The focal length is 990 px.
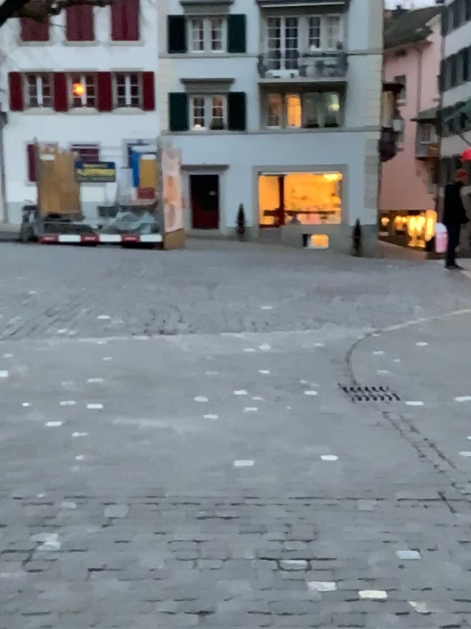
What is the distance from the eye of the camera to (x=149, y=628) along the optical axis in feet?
10.00

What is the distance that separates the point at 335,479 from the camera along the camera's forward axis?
473 centimetres

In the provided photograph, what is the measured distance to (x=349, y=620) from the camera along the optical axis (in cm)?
315

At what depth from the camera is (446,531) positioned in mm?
4035

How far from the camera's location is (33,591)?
3322mm

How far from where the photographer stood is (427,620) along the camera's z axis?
3157 millimetres

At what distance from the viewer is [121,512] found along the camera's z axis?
4.20 metres

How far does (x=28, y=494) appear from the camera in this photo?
14.5 feet
